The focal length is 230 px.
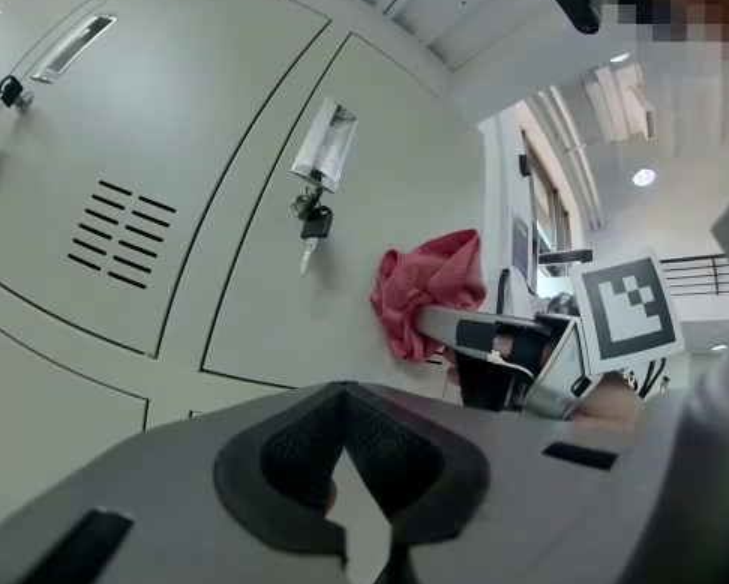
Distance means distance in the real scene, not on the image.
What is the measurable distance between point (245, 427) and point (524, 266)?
181.9 centimetres

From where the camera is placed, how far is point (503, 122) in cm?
150.1

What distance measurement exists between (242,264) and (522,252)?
178.1cm

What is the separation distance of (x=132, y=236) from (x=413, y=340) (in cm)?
23.4

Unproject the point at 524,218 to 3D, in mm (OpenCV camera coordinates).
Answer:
(1230, -535, 1518)

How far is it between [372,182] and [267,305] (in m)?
0.153

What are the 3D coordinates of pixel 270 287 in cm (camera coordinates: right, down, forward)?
(-6.9, -0.3, 15.9)

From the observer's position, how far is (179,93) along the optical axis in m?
0.106

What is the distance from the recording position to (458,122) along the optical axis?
306 millimetres

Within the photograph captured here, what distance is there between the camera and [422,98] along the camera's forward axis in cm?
26.1

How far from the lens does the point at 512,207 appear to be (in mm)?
1379

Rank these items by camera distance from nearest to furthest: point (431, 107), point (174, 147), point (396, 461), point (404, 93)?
point (396, 461) → point (174, 147) → point (404, 93) → point (431, 107)

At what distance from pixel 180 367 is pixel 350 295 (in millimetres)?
143

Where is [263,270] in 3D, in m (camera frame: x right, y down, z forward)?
(-0.074, -0.015, 0.155)

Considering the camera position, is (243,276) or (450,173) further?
(450,173)

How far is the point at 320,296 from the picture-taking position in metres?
0.181

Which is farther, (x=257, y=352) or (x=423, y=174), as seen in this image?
(x=423, y=174)

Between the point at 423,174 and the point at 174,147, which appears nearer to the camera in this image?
the point at 174,147

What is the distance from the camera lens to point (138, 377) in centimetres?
10.6

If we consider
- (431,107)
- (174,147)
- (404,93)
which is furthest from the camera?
(431,107)

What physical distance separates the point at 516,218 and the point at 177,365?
184.5 cm

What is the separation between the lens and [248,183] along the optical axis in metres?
0.146

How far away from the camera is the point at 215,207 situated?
0.134m
